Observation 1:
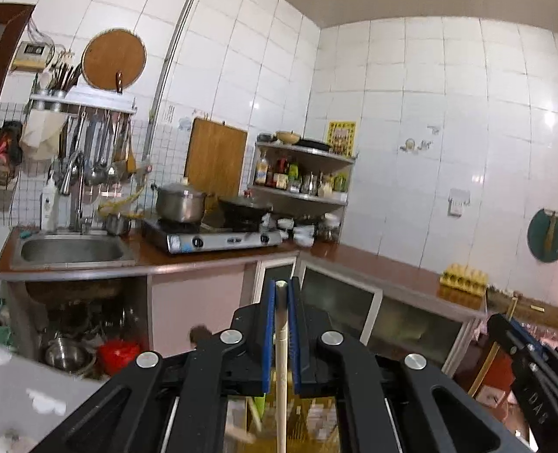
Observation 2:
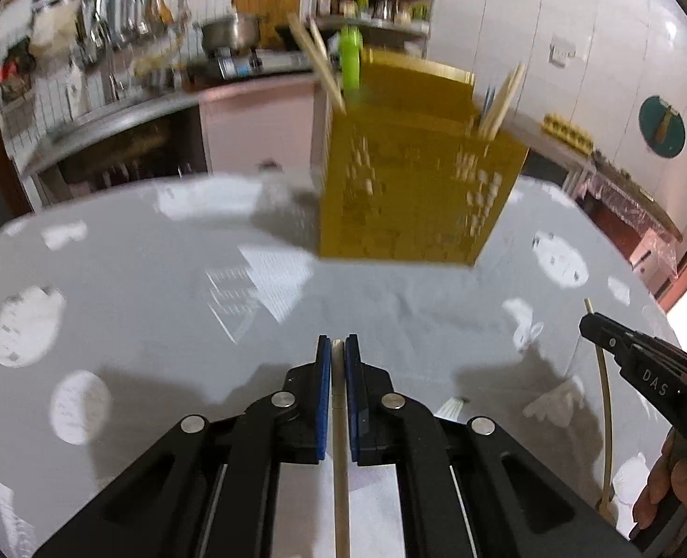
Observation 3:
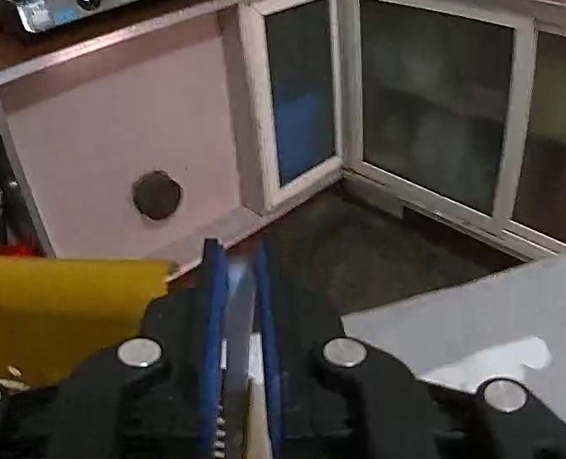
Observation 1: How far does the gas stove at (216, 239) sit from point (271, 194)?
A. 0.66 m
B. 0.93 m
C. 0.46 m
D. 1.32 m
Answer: B. 0.93 m
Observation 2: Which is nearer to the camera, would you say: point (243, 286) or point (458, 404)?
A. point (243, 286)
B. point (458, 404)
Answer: B. point (458, 404)
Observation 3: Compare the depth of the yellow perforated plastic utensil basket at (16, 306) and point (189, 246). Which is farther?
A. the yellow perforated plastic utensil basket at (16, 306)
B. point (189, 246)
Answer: B. point (189, 246)
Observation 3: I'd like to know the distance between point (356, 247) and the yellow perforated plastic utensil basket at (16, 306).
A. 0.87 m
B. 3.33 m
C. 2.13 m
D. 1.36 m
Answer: D. 1.36 m
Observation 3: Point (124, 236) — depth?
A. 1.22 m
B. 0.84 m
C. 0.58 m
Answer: A. 1.22 m
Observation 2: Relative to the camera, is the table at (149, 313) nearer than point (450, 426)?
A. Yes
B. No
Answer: B. No
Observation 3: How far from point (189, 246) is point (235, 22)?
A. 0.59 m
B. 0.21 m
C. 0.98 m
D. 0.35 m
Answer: A. 0.59 m
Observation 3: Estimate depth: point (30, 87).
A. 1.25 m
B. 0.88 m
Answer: B. 0.88 m
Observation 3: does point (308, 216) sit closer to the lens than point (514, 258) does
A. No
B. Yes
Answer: A. No
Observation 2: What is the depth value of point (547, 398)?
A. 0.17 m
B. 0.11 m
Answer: A. 0.17 m
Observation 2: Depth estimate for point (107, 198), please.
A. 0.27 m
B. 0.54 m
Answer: A. 0.27 m
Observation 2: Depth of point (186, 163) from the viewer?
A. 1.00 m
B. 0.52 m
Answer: A. 1.00 m
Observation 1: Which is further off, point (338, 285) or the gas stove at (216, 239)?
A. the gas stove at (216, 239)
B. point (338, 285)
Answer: B. point (338, 285)
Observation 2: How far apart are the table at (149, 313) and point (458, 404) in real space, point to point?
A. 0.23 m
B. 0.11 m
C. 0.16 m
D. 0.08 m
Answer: A. 0.23 m
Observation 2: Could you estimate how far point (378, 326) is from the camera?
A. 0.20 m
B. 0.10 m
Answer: A. 0.20 m
